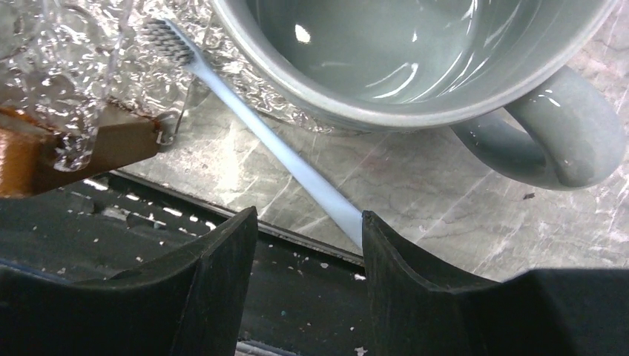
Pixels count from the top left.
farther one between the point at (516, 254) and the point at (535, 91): point at (516, 254)
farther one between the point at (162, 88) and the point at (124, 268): point at (124, 268)
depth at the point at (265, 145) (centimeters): 16
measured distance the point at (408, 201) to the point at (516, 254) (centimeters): 7
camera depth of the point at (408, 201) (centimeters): 16
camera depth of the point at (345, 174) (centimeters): 16
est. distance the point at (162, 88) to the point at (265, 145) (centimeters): 5
